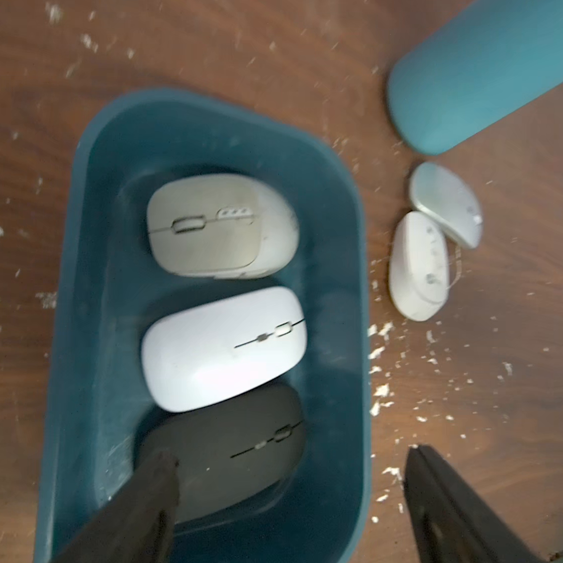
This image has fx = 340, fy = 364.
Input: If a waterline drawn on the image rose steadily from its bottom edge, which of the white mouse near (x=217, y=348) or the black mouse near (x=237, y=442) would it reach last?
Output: The white mouse.
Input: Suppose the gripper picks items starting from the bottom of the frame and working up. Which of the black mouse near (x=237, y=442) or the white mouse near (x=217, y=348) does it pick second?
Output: The white mouse.
